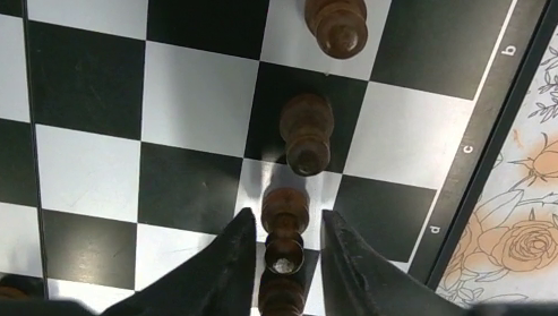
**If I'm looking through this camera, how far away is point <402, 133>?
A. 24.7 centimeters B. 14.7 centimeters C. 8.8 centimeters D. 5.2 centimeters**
B. 14.7 centimeters

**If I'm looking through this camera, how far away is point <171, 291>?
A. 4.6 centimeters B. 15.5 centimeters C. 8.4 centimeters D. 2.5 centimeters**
C. 8.4 centimeters

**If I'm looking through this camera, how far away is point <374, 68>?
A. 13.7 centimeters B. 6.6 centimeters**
A. 13.7 centimeters

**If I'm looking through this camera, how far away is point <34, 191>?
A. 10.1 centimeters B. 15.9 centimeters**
B. 15.9 centimeters

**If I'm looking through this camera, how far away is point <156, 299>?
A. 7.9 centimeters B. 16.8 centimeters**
A. 7.9 centimeters

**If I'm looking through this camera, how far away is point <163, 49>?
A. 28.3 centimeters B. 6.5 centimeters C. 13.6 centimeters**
C. 13.6 centimeters

